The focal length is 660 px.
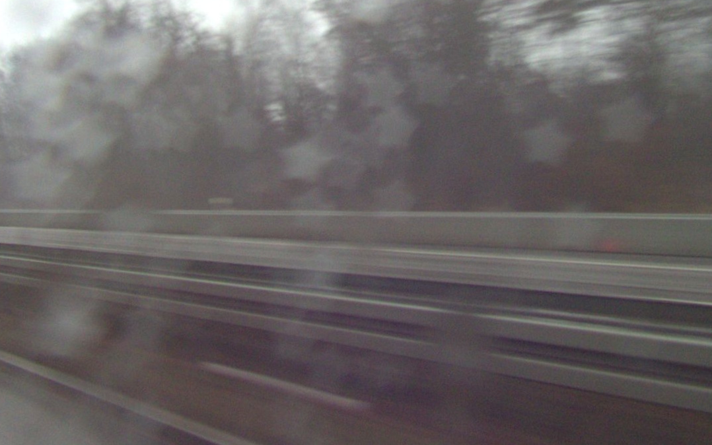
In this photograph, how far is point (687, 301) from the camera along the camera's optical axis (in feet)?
11.6

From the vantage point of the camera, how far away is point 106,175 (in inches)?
2367

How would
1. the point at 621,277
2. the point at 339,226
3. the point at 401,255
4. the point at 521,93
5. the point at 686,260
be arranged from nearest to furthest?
the point at 686,260
the point at 621,277
the point at 401,255
the point at 339,226
the point at 521,93

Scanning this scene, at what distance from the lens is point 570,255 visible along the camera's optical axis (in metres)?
3.47

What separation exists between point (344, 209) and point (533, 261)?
1.54 m

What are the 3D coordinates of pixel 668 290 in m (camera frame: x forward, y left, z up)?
(3.45, -1.62, -0.34)

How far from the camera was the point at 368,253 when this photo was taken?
4.29 m

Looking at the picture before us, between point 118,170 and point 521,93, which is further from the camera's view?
point 118,170

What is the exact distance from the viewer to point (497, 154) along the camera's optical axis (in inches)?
142

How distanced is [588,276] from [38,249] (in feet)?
22.7

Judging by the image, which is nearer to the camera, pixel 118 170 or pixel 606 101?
pixel 606 101

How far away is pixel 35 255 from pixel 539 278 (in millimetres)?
6594

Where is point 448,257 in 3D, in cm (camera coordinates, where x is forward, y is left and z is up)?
(389, -54, -20)

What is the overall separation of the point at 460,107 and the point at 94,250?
30809 millimetres

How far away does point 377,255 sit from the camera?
4.27 m

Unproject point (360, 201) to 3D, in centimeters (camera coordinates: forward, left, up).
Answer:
(440, -3, 14)

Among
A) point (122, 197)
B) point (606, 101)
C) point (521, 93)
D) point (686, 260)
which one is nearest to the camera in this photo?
point (686, 260)

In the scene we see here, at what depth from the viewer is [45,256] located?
306 inches

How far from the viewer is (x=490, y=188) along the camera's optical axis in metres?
3.74

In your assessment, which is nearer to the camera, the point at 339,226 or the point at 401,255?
the point at 401,255

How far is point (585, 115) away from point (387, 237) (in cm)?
2929

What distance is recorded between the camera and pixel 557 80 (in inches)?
1375

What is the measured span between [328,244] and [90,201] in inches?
2681
